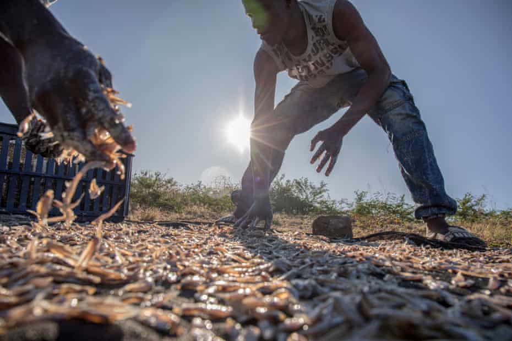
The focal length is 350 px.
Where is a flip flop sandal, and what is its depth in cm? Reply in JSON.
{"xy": [458, 237], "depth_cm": 147.5}
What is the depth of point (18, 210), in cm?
193.6
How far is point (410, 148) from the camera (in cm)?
161.7
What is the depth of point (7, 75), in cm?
122.8
